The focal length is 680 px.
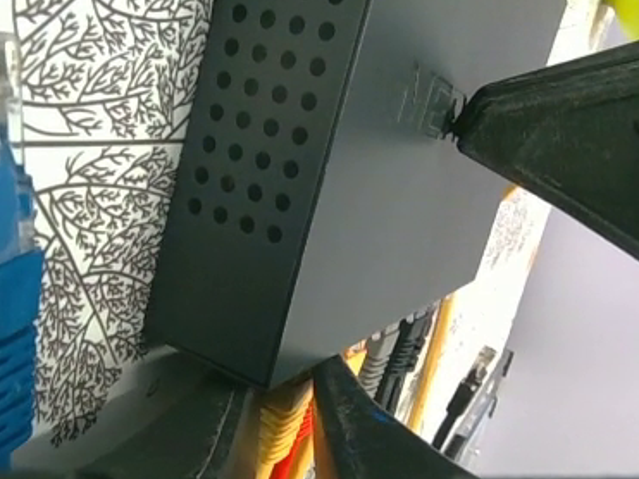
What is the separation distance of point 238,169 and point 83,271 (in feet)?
0.091

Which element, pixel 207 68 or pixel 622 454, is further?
pixel 622 454

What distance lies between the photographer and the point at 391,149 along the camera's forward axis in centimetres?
12.4

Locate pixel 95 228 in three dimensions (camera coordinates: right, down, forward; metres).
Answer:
(-0.032, -0.002, 0.095)

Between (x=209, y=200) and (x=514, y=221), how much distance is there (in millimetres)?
402

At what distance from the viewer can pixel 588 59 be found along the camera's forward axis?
0.151 metres

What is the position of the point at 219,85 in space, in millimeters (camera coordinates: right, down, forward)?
(-15, -23, 104)

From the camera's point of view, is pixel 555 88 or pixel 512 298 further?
pixel 512 298

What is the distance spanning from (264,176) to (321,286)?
0.022 metres

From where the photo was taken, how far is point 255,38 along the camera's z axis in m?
0.102

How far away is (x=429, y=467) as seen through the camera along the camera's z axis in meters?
0.079

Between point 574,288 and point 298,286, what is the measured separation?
67.5cm

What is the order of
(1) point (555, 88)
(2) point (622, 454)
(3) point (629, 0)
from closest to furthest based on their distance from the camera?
(1) point (555, 88) < (3) point (629, 0) < (2) point (622, 454)

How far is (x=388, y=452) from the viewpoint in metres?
0.084

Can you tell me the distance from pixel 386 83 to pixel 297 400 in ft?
0.199

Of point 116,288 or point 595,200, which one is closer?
point 116,288

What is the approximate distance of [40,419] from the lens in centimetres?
9.6

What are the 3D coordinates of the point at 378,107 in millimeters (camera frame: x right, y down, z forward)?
(9, -21, 112)

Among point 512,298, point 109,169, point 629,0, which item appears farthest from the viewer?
point 512,298

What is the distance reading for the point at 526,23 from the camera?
186 millimetres

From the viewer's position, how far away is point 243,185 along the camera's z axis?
104mm

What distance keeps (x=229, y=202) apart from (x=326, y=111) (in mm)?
21

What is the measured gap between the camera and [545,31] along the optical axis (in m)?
0.214
